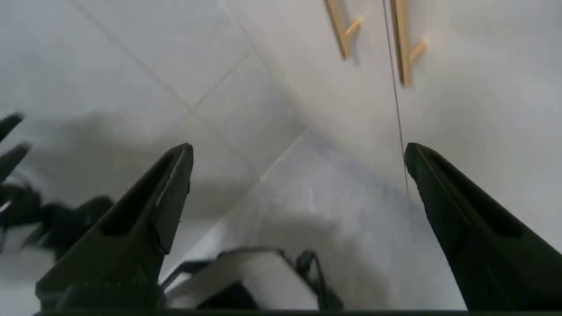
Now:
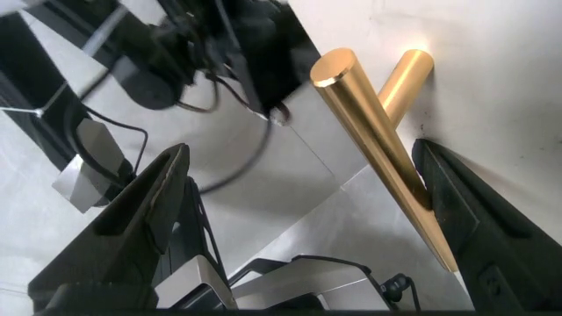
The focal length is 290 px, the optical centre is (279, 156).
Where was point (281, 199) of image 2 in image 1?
[208, 198]
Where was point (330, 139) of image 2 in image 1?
[246, 137]
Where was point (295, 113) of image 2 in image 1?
[213, 118]
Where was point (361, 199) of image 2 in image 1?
[279, 186]
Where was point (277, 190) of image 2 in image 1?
[204, 189]
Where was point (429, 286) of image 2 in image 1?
[340, 245]
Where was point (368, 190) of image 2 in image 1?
[284, 178]
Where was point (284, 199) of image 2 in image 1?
[211, 197]
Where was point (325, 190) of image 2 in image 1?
[247, 183]
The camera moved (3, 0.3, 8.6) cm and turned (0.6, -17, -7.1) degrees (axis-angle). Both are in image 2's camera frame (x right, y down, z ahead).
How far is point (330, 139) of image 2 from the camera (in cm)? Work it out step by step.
Same point in image 1: (246, 137)
Lens distortion: small
Corrected for the turn = (246, 137) rotated by (-0.6, 17, 7.1) degrees = (335, 141)
Shift in x = 335 - 330 = 5 px, too small to triangulate
Estimated depth ≈ 76.1 cm
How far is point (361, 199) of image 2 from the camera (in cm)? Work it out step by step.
Same point in image 1: (279, 186)
Lens distortion: small
Corrected for the turn = (279, 186) rotated by (-0.6, 17, 7.1) degrees = (363, 196)
Shift in y = 196 - 199 = -3 px, too small to triangulate
Estimated depth ≈ 85.0 cm
